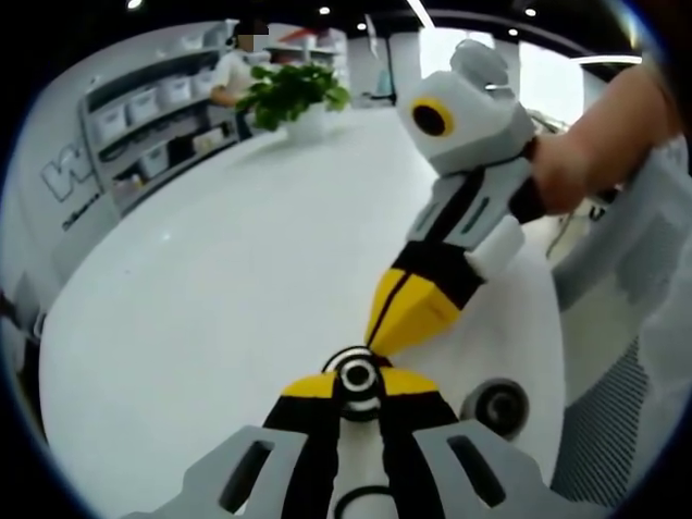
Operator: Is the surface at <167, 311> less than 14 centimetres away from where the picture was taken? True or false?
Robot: false
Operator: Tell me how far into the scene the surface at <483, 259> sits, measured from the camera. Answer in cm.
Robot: 9.1 centimetres
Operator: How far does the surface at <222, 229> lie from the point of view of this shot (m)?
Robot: 0.317 metres
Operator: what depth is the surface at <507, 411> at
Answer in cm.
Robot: 8.3 centimetres
